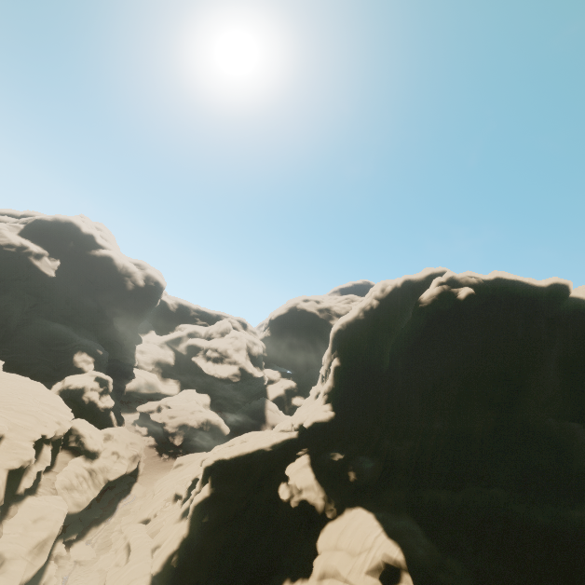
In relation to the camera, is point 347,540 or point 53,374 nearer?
point 347,540

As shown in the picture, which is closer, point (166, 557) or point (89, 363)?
point (166, 557)

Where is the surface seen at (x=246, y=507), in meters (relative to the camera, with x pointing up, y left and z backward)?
(-20.47, 4.37, -28.41)

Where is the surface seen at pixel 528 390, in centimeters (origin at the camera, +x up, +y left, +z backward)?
(-910, -2180, -2743)

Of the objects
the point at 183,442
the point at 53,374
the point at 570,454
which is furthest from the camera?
the point at 183,442

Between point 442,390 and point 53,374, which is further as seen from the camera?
point 53,374

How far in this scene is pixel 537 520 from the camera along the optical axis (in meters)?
23.1

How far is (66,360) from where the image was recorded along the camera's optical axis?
5487 centimetres

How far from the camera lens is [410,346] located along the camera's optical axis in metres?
29.7

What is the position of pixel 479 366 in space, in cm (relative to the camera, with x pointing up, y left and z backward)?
(-714, -1792, -2851)

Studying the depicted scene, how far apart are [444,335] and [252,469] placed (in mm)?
23043

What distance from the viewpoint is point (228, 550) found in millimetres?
26123

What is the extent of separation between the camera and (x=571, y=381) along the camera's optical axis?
29333mm

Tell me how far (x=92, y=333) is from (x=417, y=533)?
69.5m

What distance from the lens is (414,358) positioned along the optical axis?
1173 inches

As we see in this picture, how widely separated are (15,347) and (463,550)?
66912 mm

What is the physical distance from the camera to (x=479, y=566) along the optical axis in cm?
2122

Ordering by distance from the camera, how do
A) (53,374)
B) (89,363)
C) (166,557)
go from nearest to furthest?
(166,557) < (53,374) < (89,363)

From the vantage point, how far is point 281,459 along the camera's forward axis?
102 feet

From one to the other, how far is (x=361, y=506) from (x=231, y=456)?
1328 centimetres

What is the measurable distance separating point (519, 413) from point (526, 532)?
29.3 feet

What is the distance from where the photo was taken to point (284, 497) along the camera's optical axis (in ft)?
87.3

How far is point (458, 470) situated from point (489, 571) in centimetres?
757
